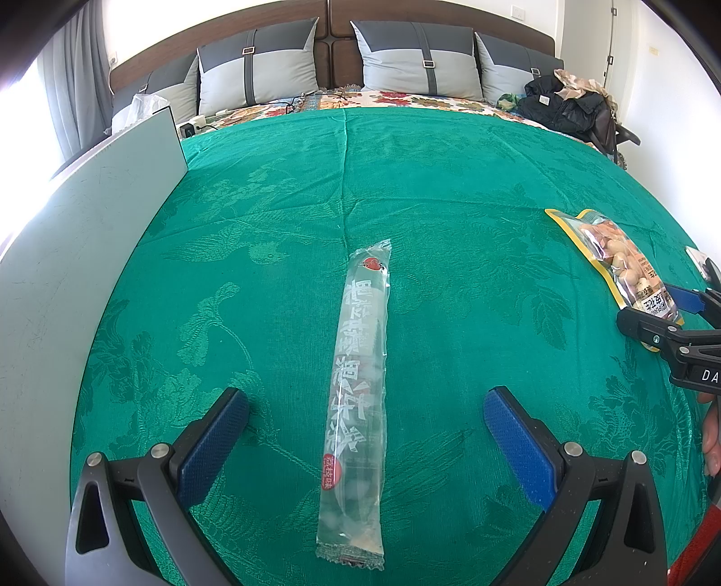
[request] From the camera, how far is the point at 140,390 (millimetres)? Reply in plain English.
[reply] 111 mm.
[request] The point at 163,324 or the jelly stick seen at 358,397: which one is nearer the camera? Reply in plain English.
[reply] That would be the jelly stick seen at 358,397.
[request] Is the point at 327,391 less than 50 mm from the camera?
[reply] no
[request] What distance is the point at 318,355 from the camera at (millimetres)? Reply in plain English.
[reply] Approximately 126 mm.
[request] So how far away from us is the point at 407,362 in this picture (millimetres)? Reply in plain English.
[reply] That's 122 mm.
